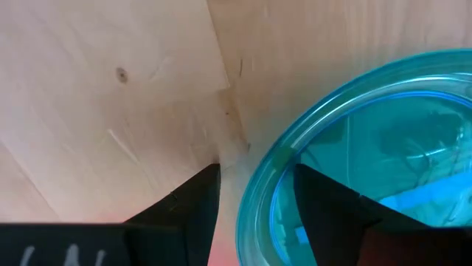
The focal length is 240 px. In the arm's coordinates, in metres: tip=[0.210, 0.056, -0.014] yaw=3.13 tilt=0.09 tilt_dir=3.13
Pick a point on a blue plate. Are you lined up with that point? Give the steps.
Blue plate: at (354, 162)
Spot straight below the gripper: (259, 174)
Offset right in the image: about 0.046 m
Offset up in the image: about 0.005 m
Image right, in the arm's axes = (cos(yaw), sin(yaw)) = (cos(3.13), sin(3.13)) = (-1.000, 0.012)
Image up, in the arm's axes = (-sin(yaw), cos(yaw)) = (-0.012, -1.000)
Move = offset right * image right + offset up * image up = 0.046 * (-1.000, 0.012) + 0.005 * (-0.012, -1.000) = (-0.046, -0.004) m
Target = tip + move = (0.210, 0.056) + (-0.046, -0.004) = (0.164, 0.052) m
Length of the move = sqrt((-0.046)^2 + (-0.004)^2) = 0.046 m
Lined up (within 0.02 m)? 0.046 >= 0.02, so no
